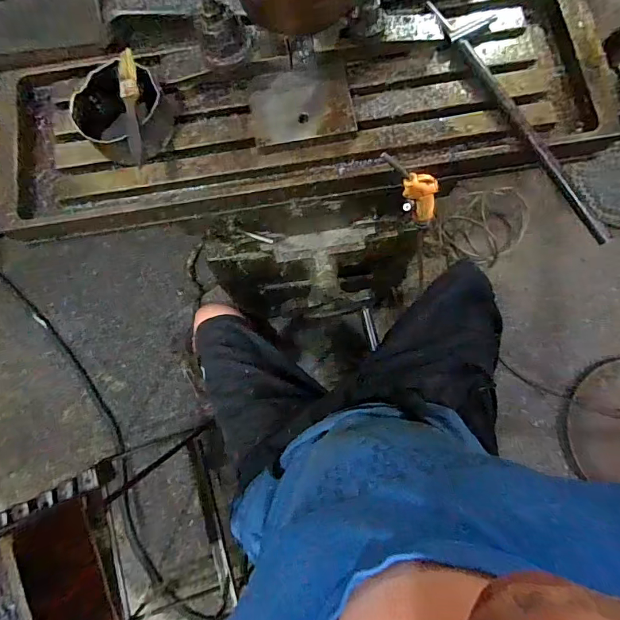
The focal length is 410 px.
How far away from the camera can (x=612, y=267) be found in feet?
4.431

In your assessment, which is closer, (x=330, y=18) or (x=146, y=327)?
(x=330, y=18)

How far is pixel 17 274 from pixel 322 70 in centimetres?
135.2

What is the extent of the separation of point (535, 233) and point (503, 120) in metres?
0.999

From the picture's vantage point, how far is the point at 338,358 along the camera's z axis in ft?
4.439

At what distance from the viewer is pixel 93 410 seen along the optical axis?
51.92 inches

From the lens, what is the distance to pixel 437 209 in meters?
1.424

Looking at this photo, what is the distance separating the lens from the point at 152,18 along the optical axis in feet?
1.860

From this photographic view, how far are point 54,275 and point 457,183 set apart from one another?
139.8cm

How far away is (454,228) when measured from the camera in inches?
55.75

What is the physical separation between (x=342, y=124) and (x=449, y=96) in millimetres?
151

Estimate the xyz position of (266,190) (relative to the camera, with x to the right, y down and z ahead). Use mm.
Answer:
(-57, -155, 526)

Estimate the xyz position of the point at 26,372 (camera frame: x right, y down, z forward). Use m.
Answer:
(-0.959, 0.210, 1.356)

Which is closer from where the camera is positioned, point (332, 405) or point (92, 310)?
point (332, 405)

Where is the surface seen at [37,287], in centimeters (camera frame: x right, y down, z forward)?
(-93.5, -7.6, 137.5)

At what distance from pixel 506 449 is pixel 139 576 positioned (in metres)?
1.170

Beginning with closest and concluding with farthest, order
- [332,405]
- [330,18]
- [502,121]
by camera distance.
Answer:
1. [330,18]
2. [502,121]
3. [332,405]

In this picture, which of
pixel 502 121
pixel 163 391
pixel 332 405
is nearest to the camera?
pixel 502 121

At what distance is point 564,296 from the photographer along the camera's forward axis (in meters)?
1.372

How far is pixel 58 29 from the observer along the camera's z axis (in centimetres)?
131.4

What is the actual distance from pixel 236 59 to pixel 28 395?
1345 millimetres

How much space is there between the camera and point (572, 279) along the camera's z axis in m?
1.376

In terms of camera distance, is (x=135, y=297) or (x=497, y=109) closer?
(x=497, y=109)
